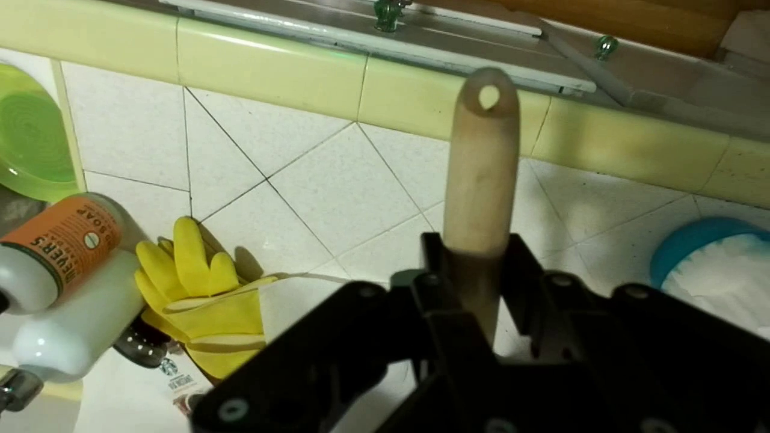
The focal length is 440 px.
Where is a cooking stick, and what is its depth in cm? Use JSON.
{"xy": [485, 127], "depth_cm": 14.8}
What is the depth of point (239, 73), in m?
0.369
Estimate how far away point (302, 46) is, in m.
0.359
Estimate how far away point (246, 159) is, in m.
0.417
